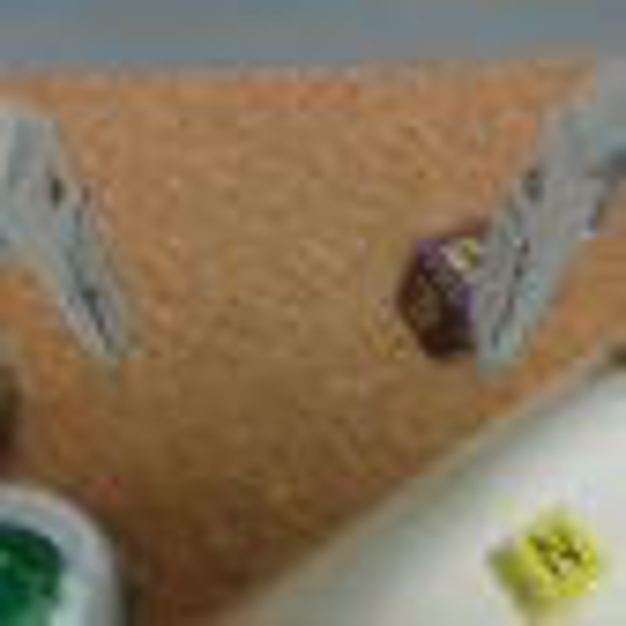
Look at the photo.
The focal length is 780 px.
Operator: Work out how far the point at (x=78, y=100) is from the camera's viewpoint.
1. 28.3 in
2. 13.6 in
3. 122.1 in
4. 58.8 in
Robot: 2
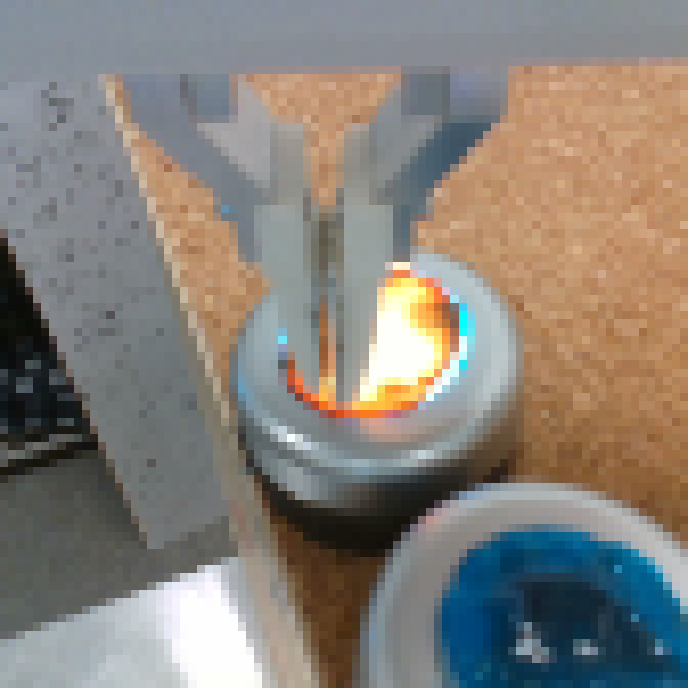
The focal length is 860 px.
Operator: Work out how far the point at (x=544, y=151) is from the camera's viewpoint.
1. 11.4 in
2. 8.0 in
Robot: 1
